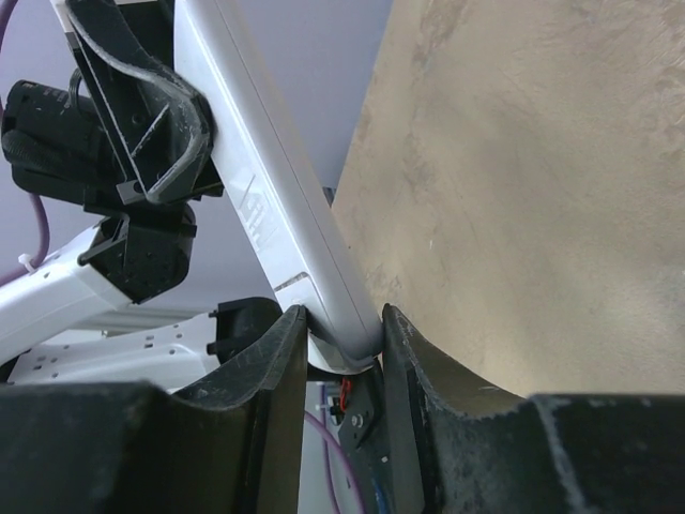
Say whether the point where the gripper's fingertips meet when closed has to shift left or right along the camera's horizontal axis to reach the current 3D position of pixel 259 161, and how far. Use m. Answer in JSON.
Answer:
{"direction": "left", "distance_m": 0.026}

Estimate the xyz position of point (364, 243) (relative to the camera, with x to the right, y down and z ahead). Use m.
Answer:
(0.016, -0.024, 0.500)

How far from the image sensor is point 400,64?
17.63 inches

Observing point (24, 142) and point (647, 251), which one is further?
point (24, 142)

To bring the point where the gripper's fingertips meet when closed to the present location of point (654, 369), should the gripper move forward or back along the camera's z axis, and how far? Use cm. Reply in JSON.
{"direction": "forward", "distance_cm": 2.2}

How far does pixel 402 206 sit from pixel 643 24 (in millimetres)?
243

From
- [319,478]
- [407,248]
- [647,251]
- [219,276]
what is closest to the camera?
[647,251]

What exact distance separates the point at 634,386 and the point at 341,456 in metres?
0.333

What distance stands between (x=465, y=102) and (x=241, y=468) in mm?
325

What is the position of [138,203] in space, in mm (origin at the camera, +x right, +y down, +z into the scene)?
(-153, -43, 302)

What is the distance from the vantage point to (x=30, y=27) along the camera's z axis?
459 millimetres

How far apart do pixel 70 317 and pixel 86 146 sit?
15.6cm

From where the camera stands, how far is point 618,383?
7.33 inches

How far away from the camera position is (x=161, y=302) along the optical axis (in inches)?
29.49

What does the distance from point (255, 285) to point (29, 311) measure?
45.1 cm

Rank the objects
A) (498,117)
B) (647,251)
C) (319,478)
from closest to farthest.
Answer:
1. (647,251)
2. (498,117)
3. (319,478)

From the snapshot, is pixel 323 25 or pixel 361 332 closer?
pixel 361 332

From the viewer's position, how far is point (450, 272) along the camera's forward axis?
12.73 inches

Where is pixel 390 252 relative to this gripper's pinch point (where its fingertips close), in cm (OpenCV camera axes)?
(4.1, -2.9, 28.1)

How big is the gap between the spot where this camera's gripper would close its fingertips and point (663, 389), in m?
0.133

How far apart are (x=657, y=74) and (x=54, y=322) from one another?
432 millimetres

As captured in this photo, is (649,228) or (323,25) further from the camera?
(323,25)

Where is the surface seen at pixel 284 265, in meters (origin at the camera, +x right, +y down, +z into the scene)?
(-0.023, 0.000, 0.144)

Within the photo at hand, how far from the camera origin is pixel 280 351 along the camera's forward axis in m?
0.099

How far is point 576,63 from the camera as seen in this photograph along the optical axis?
0.738 ft

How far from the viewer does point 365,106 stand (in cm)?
54.3

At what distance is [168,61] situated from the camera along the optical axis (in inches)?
8.26
